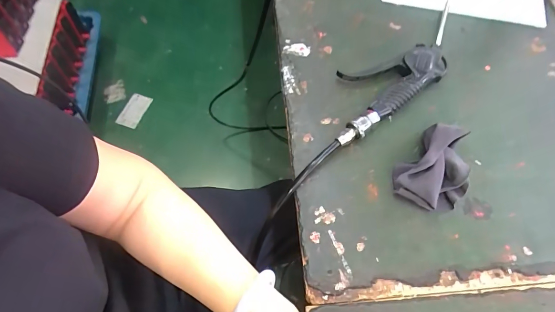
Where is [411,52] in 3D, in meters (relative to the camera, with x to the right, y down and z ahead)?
(0.165, -0.127, 0.390)

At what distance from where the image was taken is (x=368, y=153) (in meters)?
0.358

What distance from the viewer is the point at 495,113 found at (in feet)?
1.229

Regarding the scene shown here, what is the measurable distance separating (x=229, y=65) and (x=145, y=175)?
98.7cm

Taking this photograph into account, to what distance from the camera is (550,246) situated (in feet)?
1.028

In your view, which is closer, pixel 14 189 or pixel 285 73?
pixel 14 189

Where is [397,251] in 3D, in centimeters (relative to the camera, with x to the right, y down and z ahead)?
(12.1, 9.6, 31.8)

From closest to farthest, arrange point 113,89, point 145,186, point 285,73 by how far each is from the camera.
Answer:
point 145,186, point 285,73, point 113,89

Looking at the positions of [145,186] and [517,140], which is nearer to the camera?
[145,186]

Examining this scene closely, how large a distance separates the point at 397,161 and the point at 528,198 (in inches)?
5.50

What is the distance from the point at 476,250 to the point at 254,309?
22.6 centimetres

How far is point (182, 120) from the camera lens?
3.966 ft

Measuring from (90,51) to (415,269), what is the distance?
120.4cm

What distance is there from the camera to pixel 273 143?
44.35 inches

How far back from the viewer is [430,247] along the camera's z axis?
1.040 feet

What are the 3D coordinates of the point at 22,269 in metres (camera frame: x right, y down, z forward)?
(-0.137, 0.061, 0.170)

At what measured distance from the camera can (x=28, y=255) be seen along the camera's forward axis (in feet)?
0.575

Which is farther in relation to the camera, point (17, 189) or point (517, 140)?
point (517, 140)

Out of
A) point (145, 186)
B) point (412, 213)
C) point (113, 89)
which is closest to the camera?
point (145, 186)

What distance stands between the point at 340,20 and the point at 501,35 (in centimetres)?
21.7

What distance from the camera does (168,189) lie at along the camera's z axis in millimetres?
318

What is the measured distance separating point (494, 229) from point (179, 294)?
0.370 meters

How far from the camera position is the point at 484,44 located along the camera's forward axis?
1.361 ft
